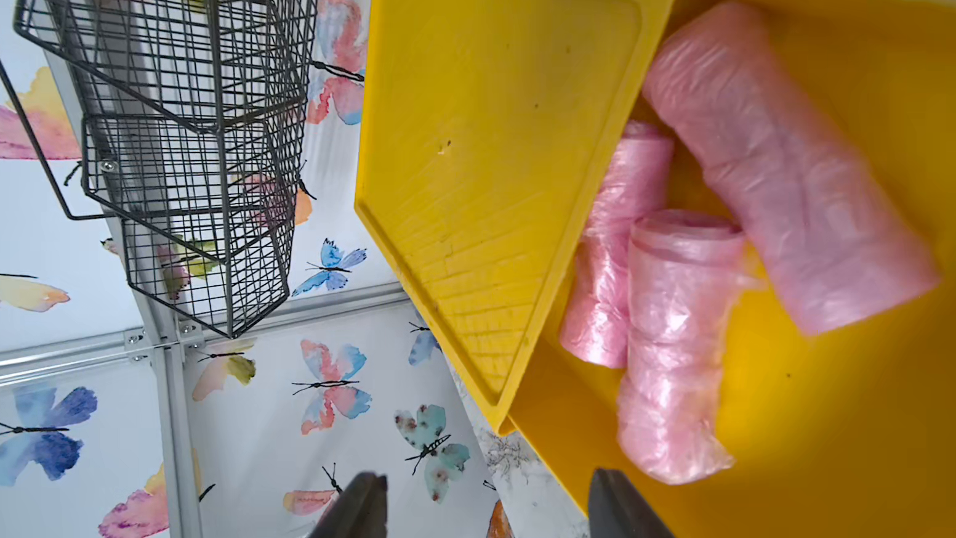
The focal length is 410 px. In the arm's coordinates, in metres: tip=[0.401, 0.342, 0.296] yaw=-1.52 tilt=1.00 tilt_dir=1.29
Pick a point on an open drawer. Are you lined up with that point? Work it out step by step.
Open drawer: at (939, 408)
Spot straight below the gripper: (757, 359)
Error right in the picture ≈ 0.051 m
Error up in the picture ≈ 0.002 m
Picture right, in the arm's axes = (cos(yaw), sin(yaw)) = (cos(-1.52), sin(-1.52)) = (0.051, -0.999)
Picture up, in the arm's axes = (-sin(yaw), cos(yaw)) = (0.999, 0.051)
Move = error right * picture right + error up * picture up = 0.051 * (0.051, -0.999) + 0.002 * (0.999, 0.051) = (0.005, -0.051) m
Target = tip + move = (0.401, 0.342) + (0.005, -0.051) = (0.406, 0.291) m
Length of the move = sqrt(0.005^2 + (-0.051)^2) = 0.051 m
Lined up (within 0.02 m)? 0.051 >= 0.02, so no
